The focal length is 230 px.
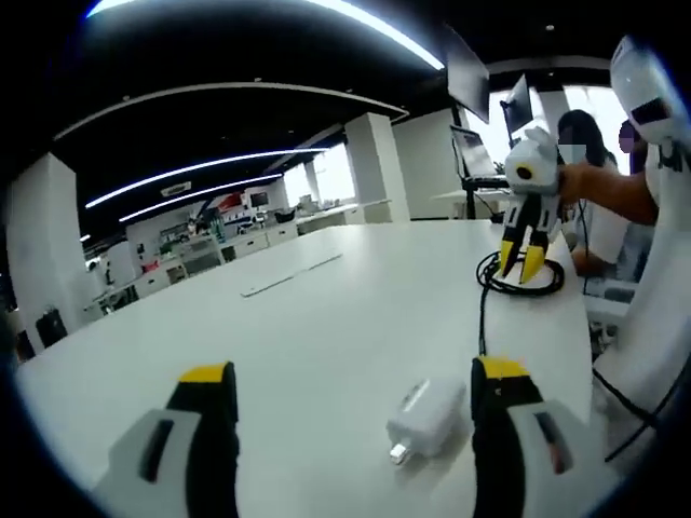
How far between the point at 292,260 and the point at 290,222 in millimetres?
2539

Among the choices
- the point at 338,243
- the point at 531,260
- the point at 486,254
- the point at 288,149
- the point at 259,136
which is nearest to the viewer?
the point at 531,260

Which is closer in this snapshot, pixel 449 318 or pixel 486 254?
pixel 449 318

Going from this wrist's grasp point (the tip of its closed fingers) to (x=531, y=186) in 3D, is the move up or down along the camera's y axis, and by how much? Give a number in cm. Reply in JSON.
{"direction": "up", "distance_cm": 14.3}

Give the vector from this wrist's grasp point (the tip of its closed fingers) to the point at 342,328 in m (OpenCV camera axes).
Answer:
(-0.008, 0.040, 0.161)

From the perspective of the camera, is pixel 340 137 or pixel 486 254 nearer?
pixel 486 254

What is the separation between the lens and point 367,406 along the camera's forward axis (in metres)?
0.157

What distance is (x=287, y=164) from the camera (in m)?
6.383

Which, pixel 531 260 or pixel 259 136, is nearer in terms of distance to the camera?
pixel 531 260

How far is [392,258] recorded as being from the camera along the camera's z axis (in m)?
0.532

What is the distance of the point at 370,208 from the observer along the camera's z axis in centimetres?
441.8

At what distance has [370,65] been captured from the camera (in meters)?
2.439

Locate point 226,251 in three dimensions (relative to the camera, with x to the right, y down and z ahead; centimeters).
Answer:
(-141.2, -7.5, 230.5)

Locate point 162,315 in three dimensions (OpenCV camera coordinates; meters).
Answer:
(-0.520, 0.158, 0.452)

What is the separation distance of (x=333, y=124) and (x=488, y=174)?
4845 millimetres

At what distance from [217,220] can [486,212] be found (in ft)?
20.062

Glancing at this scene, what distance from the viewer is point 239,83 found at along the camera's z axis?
6.214ft

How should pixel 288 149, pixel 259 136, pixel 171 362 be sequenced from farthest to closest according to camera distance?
pixel 288 149 > pixel 259 136 > pixel 171 362

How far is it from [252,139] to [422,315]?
203.03 inches

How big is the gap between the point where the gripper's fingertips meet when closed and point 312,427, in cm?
9.0

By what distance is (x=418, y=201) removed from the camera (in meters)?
5.741

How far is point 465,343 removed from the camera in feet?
0.649

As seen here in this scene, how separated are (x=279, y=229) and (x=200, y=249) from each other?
1.049 meters

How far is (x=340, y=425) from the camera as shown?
14.1cm

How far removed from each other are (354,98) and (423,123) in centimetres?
237.9

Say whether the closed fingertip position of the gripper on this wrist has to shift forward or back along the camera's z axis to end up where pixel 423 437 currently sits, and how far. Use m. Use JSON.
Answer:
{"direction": "back", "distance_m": 0.035}

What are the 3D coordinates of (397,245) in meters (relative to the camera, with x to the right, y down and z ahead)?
(0.133, -0.037, 0.631)
